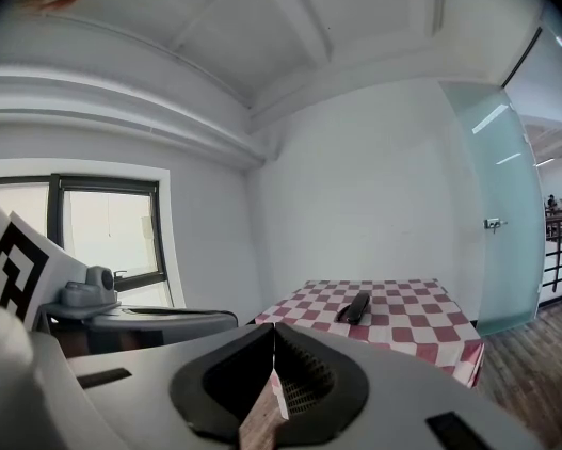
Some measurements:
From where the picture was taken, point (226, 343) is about 63 mm away.
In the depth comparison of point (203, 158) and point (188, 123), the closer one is point (188, 123).
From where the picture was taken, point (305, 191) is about 1672 mm away.
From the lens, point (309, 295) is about 819 mm away.
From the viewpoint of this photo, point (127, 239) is 1045 mm away.
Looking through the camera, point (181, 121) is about 1021 mm away.
